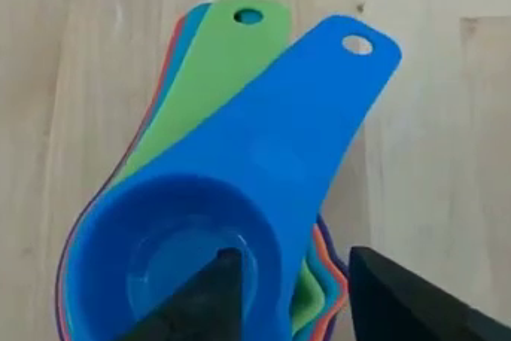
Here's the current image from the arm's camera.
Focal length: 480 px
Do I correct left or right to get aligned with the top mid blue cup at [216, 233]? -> left
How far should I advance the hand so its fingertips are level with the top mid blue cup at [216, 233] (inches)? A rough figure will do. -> 1 in
